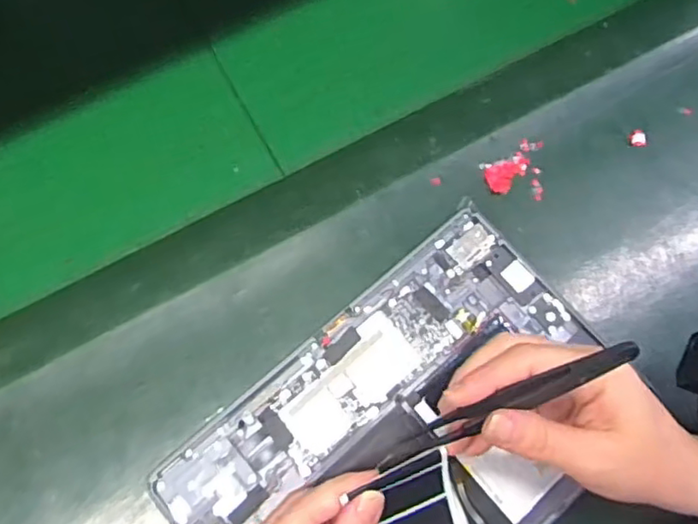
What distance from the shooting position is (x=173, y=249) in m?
0.418

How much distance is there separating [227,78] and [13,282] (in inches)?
8.08

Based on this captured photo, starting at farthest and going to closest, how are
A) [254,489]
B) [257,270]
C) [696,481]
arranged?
[257,270], [254,489], [696,481]

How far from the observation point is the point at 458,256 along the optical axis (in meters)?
0.394

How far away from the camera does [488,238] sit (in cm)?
39.6

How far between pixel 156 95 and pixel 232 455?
0.262 meters

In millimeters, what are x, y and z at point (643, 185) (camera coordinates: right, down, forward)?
(207, -54, 440)

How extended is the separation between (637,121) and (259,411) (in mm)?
328

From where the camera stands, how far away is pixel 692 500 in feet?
0.932

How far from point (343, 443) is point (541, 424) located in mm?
130

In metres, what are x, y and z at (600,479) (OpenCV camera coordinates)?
(0.111, 0.096, 0.277)

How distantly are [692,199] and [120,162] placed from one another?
0.399 metres

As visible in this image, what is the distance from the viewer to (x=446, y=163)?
0.436m

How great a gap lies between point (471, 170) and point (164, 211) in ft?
0.701

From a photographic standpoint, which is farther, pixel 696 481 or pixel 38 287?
pixel 38 287

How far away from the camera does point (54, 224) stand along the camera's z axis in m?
0.422

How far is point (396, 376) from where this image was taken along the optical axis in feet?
1.219

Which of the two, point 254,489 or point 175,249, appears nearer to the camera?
point 254,489

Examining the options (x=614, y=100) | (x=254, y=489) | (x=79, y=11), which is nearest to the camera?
(x=254, y=489)

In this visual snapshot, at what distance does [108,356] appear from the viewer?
1.260 feet

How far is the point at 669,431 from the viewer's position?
282mm

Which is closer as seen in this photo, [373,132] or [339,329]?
[339,329]

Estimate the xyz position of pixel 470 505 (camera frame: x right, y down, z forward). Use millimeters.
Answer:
(68, 136, 350)
